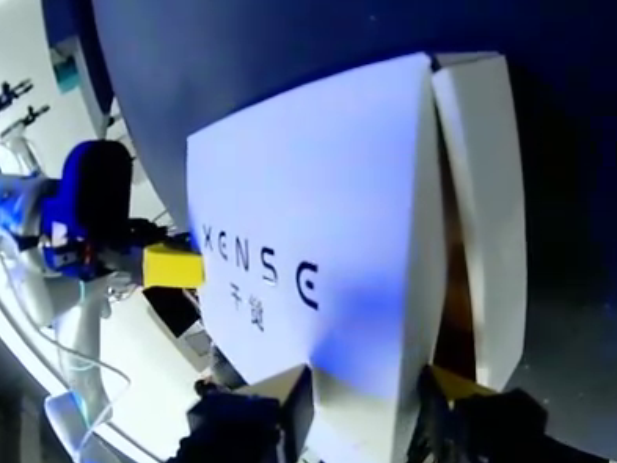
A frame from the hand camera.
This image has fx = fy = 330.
Measured in 3D, the distance from the spot at (589, 270) to the spot at (247, 240) is 0.141 metres.
Weighing the spot at (589, 270) against the spot at (80, 275) for camera distance, the nearer is the spot at (589, 270).
Seen from the camera, the spot at (437, 393) lies at a depth of 0.080 metres.
The actual distance between the spot at (80, 275) and the spot at (562, 292) is close to 0.296 metres.
The vector from the spot at (437, 393) to the spot at (386, 116) has a length of 0.075 metres.
When the spot at (247, 240) and the spot at (416, 344) are compared by camera distance, the farther is the spot at (247, 240).
In this image, the depth of the spot at (562, 292) is roughly 0.100 metres.
